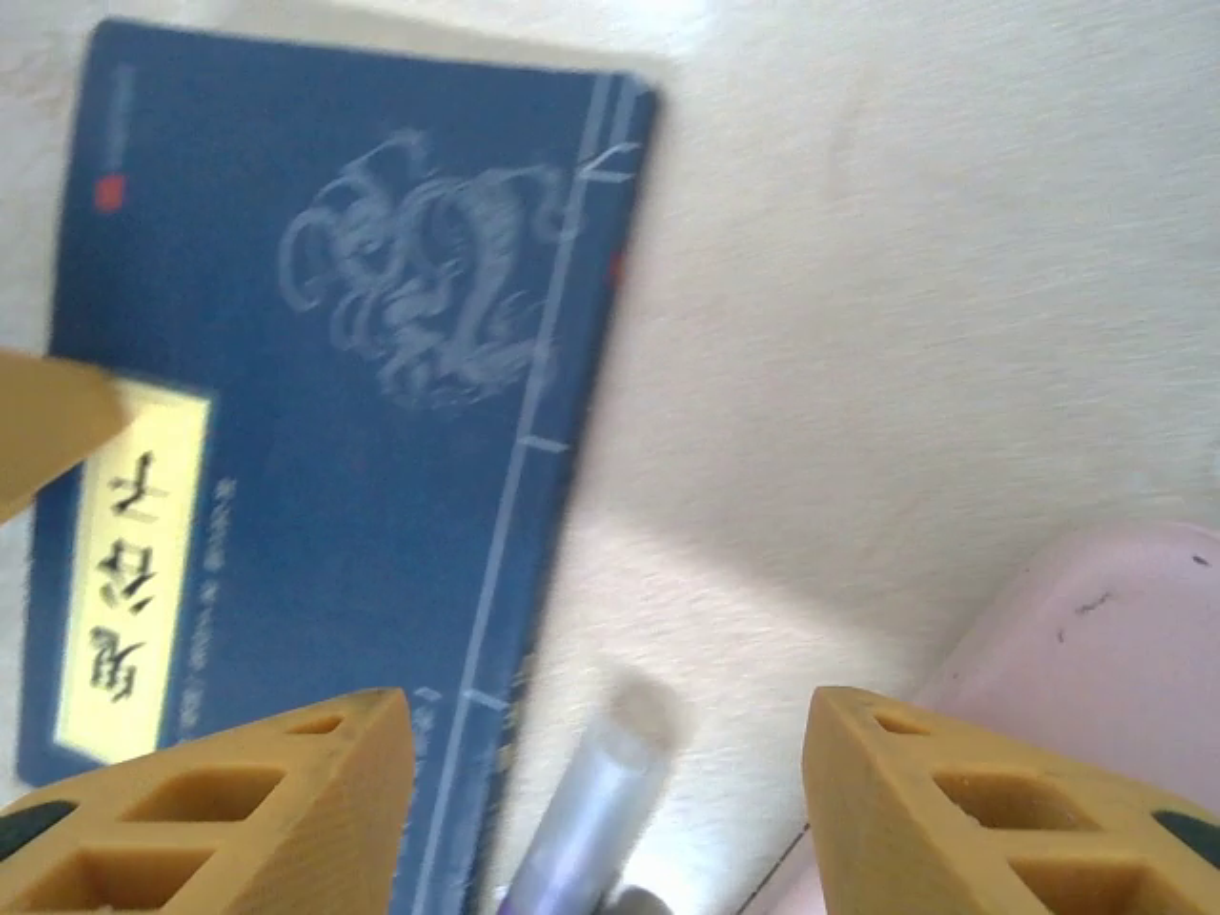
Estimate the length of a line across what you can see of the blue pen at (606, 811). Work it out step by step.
Real size: about 1.8 cm
Edges: (556, 787), (644, 829)
Size in pixels = sqrt((644 - 556)^2 + (829 - 787)^2) = 98 px
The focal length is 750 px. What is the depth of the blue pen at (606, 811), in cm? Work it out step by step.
Distance from the camera = focal length * real size / size in pixels = 750 * 1.8 / 98 = 13.8 cm
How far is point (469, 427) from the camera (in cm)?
14.4
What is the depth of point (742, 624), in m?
0.124
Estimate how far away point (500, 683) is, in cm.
14.2
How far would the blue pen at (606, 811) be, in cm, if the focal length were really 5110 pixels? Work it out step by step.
Distance from the camera = focal length * real size / size in pixels = 5110 * 1.8 / 98 = 93.9 cm
